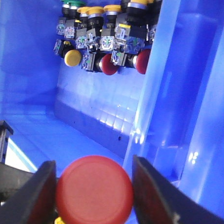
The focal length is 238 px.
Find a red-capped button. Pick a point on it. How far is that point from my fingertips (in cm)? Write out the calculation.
Where the fingertips would meet: at (94, 176), depth ≈ 11.7 cm
Red-capped button: at (94, 193), depth ≈ 10.2 cm
Forward = object depth − fingertip depth = 10.2 − 11.7 = -1.5 cm
Right of the fingertips ≈ 0.0 cm
Down from the fingertips ≈ 0.3 cm
Distance = √(forward² + right² + down²) = √((-1.5)² + 0.0² + 0.3²) = 1.5 cm
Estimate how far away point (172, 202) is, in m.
0.076
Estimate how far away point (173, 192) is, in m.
0.083
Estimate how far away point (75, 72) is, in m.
0.527
